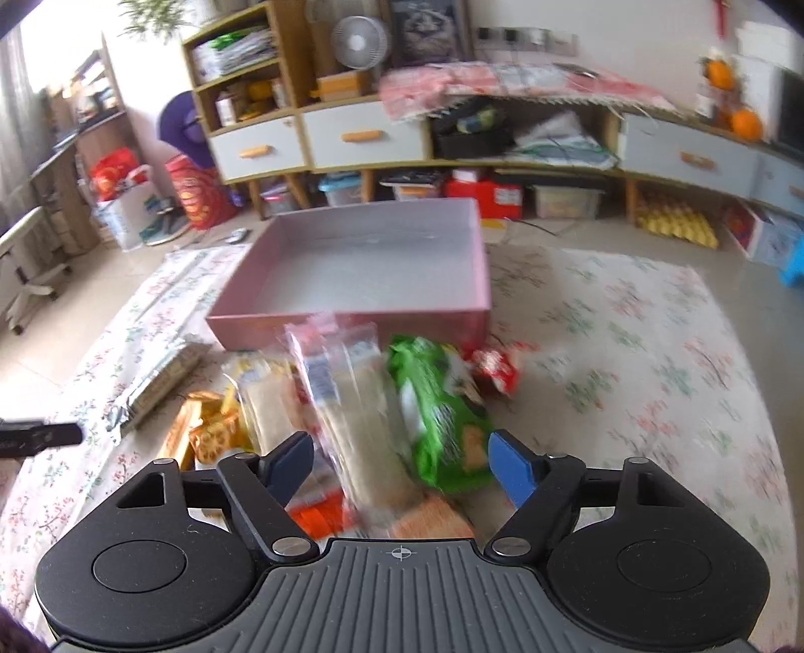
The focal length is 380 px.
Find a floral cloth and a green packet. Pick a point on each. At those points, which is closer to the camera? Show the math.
Floral cloth: pixel (637, 365), depth ~ 27.1 cm
Green packet: pixel (445, 413), depth ~ 21.2 cm
Comparison: 21.2 < 27.1
Closer: green packet
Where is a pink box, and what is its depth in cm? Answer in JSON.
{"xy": [403, 266], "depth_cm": 40.0}
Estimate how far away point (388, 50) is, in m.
0.875
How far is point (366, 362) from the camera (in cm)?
22.8
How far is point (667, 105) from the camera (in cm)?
65.7
